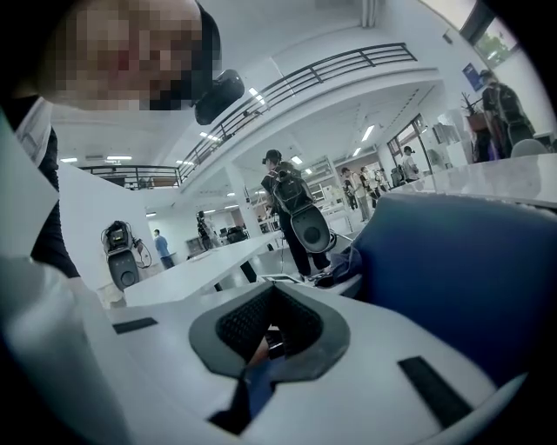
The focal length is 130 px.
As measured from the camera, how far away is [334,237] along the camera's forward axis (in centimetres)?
199.4

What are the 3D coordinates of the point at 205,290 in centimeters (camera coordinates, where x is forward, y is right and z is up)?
(27.5, -17.4, -17.3)

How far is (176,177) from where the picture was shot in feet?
13.129

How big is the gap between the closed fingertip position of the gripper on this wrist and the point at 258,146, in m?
3.184

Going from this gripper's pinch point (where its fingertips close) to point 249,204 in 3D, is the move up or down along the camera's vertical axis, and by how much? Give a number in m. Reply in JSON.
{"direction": "up", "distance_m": 0.408}

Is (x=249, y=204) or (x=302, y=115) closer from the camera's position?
(x=302, y=115)

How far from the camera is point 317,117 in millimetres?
2251

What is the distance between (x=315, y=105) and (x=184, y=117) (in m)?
4.282

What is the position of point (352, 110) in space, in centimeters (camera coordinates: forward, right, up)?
(236.6, 178.6, 261.8)

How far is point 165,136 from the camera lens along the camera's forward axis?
144.06 inches

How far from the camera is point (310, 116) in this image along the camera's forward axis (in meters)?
2.123

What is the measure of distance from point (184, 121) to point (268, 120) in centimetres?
349.3

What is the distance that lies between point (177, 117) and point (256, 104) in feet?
10.109

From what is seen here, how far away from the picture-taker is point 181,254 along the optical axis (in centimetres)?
433.8

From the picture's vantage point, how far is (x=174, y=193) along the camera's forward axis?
3.756 m

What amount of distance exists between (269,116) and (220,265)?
2855 mm

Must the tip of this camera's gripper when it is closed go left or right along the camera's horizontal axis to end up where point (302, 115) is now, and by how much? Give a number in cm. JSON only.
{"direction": "right", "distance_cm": 47.9}

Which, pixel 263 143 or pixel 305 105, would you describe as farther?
pixel 263 143

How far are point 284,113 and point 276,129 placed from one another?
352mm

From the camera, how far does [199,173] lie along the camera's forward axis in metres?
3.311

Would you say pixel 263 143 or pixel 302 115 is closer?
pixel 302 115

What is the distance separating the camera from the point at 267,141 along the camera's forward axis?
2.649 meters

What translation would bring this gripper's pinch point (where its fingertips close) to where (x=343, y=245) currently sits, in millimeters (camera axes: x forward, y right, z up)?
(1841, 1054, -357)

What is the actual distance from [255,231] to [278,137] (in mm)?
2242

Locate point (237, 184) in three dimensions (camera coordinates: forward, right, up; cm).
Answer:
(300.4, -95.8, 83.8)
